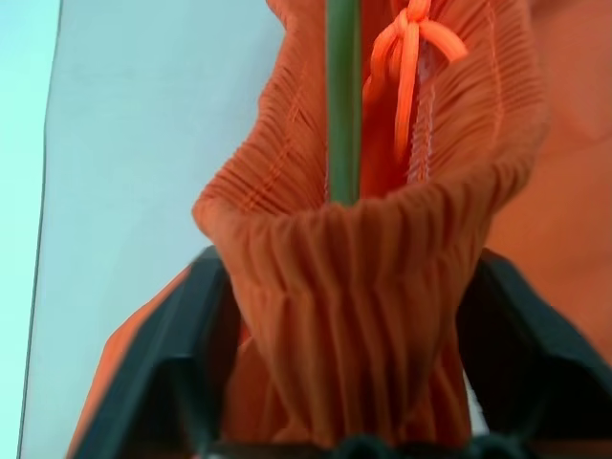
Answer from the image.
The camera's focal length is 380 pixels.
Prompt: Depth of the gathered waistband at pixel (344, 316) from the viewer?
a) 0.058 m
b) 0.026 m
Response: a)

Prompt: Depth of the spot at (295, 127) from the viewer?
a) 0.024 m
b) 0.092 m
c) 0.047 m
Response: b)

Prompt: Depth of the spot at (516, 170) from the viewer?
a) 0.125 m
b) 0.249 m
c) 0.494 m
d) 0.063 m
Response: d)

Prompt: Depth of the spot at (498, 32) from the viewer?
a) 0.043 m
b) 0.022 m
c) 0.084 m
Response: c)

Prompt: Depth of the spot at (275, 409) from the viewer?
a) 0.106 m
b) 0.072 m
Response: b)

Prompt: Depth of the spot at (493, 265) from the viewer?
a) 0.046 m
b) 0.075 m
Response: b)

